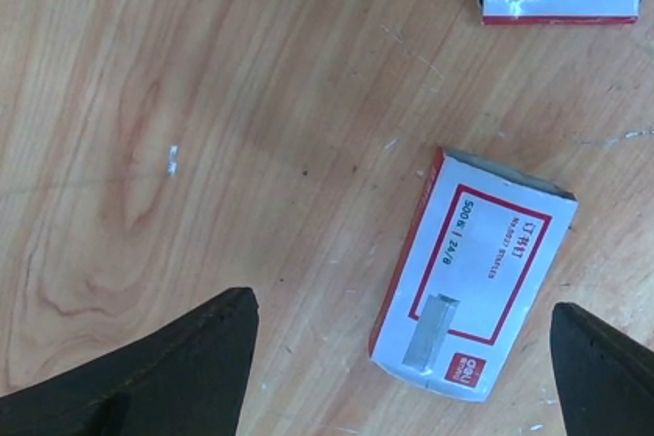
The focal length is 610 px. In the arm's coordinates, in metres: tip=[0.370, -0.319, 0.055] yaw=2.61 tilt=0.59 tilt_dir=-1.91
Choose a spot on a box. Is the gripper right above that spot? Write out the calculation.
Box: pixel (489, 230)
Going straight down, the gripper lands at: (413, 271)
Gap right in the picture ~ 0.021 m
Gap up in the picture ~ 0.014 m
Picture right, in the arm's axes = (cos(yaw), sin(yaw)) = (cos(2.61), sin(2.61)) = (-0.862, 0.507)
Picture up, in the arm's axes = (-sin(yaw), cos(yaw)) = (-0.507, -0.862)
Move = gap right * picture right + gap up * picture up = 0.021 * (-0.862, 0.507) + 0.014 * (-0.507, -0.862) = (-0.025, -0.001) m
Goal = tip + move = (0.370, -0.319) + (-0.025, -0.001) = (0.345, -0.320) m
Length of the move = sqrt((-0.025)**2 + (-0.001)**2) = 0.025 m
Lined up (within 0.02 m)? 0.025 >= 0.02, so no
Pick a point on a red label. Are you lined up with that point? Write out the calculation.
Red label: pixel (464, 371)
Going straight down, the gripper lands at: (413, 271)
Gap right in the picture ~ 0.016 m
Gap up in the picture ~ -0.031 m
Picture right, in the arm's axes = (cos(yaw), sin(yaw)) = (cos(2.61), sin(2.61)) = (-0.862, 0.507)
Picture up, in the arm's axes = (-sin(yaw), cos(yaw)) = (-0.507, -0.862)
Move = gap right * picture right + gap up * picture up = 0.016 * (-0.862, 0.507) + (-0.031) * (-0.507, -0.862) = (0.002, 0.035) m
Goal = tip + move = (0.370, -0.319) + (0.002, 0.035) = (0.372, -0.284) m
Length of the move = sqrt(0.002**2 + 0.035**2) = 0.035 m
Lined up (within 0.02 m)? 0.035 >= 0.02, so no
